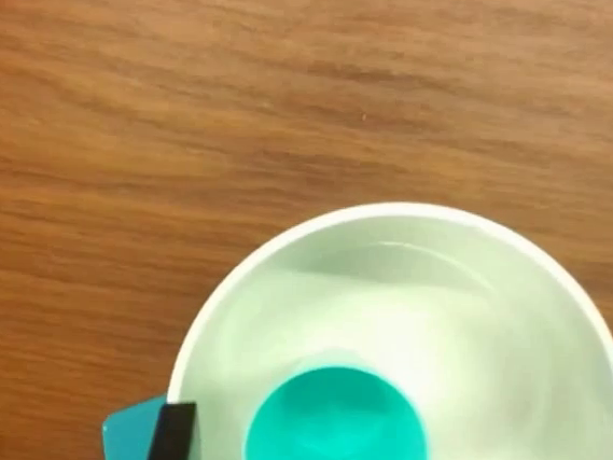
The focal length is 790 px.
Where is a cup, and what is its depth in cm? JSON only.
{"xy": [336, 456], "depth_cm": 23.0}
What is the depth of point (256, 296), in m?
0.27
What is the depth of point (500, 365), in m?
0.27
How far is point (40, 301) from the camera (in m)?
0.28
